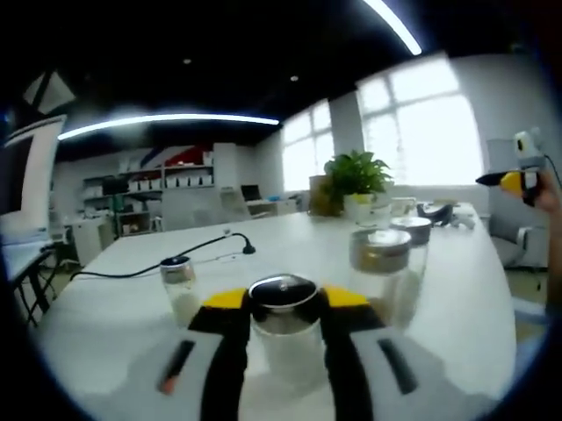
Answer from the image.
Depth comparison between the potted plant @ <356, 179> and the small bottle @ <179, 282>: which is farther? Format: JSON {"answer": "potted plant"}
